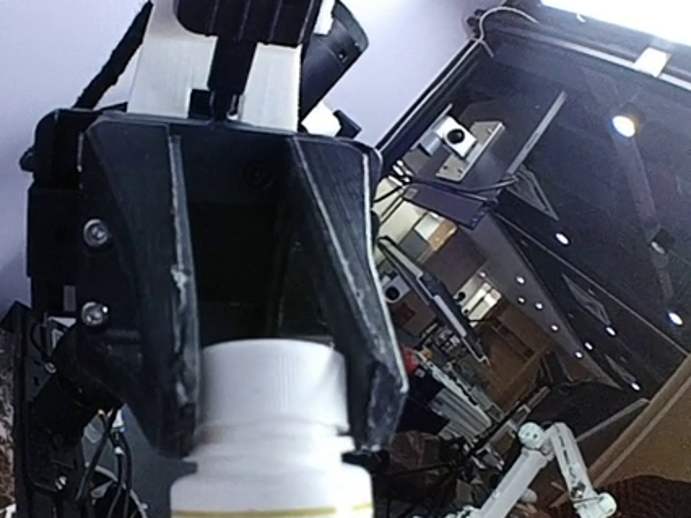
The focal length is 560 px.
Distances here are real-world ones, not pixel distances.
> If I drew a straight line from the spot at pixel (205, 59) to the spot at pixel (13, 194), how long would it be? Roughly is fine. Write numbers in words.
Fifty-seven centimetres
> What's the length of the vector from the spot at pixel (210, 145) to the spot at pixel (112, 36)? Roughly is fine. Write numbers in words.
Fifty-four centimetres
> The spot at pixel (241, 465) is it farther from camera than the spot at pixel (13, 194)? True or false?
False
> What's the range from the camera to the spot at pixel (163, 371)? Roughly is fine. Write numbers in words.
Eight centimetres
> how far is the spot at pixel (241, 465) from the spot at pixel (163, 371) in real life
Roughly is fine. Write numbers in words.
Two centimetres
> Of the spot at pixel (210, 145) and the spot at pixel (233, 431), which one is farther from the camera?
The spot at pixel (210, 145)
